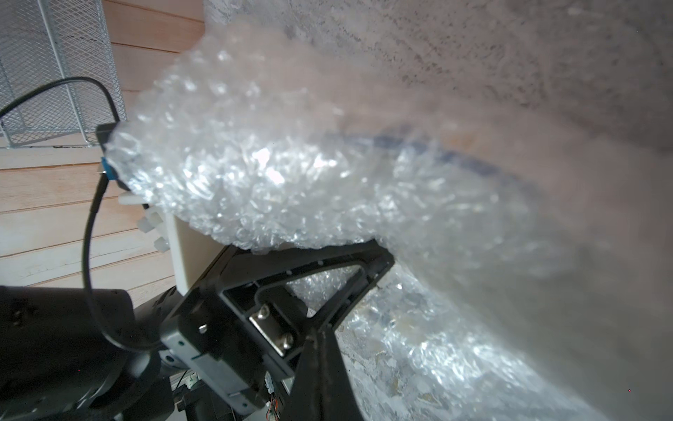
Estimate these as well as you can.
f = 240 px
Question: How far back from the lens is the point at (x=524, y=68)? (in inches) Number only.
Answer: 3.6

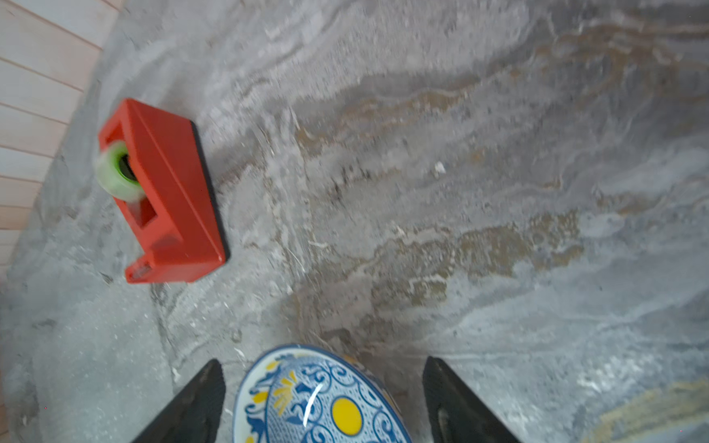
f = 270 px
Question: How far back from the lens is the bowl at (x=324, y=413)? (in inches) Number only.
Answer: 7.8

